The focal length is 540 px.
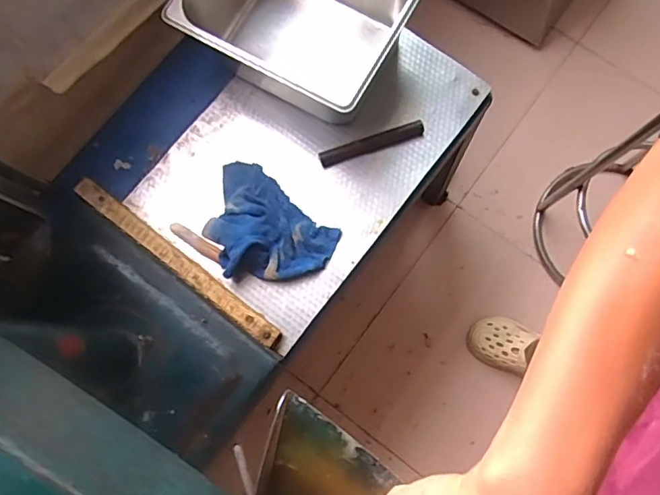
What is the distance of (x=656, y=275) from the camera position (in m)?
0.250

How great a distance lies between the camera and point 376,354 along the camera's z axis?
1348mm

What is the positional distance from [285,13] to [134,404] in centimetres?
71.3

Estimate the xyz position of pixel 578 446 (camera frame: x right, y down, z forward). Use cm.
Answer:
(12.1, 9.6, 25.3)

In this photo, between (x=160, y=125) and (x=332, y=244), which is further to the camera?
(x=160, y=125)

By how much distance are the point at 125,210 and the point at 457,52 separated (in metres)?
1.110

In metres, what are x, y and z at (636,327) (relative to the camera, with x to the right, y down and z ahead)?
(0.150, 0.039, 0.254)

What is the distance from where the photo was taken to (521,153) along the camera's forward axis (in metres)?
1.391

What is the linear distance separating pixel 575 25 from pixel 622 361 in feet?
5.019

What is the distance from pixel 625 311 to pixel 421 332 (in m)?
1.106

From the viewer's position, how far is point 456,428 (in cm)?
130.6

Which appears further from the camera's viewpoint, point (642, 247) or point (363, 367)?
point (363, 367)

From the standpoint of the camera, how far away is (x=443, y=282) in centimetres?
134.1

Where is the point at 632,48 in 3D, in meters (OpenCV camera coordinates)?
(0.882, -0.580, 1.512)

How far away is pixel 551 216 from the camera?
1.362m

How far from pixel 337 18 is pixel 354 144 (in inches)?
9.89

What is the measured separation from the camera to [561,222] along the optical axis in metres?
1.356

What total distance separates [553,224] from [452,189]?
0.913 feet

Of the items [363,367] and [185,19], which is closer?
[185,19]

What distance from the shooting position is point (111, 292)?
32.98 inches

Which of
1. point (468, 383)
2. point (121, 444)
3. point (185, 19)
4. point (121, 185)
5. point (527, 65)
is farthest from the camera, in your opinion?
point (527, 65)

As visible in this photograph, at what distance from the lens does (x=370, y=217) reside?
871 millimetres

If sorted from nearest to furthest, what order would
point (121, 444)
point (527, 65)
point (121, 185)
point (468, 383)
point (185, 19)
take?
1. point (121, 444)
2. point (185, 19)
3. point (121, 185)
4. point (468, 383)
5. point (527, 65)
